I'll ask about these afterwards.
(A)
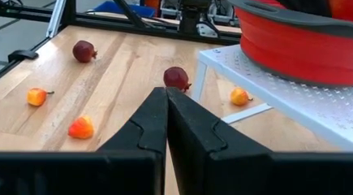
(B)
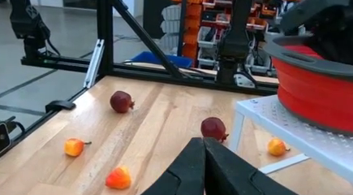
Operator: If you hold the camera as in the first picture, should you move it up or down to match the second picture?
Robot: up
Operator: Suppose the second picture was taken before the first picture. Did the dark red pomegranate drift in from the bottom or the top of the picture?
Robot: the bottom
